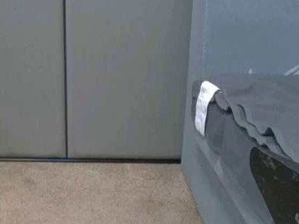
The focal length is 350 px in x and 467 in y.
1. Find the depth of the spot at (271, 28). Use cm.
~103.7 centimetres
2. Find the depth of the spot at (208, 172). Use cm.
~93.6 centimetres
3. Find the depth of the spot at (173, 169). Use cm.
~121.3 centimetres
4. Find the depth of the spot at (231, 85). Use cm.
~83.5 centimetres
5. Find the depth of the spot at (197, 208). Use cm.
~101.6 centimetres
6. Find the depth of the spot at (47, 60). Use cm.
~111.5 centimetres
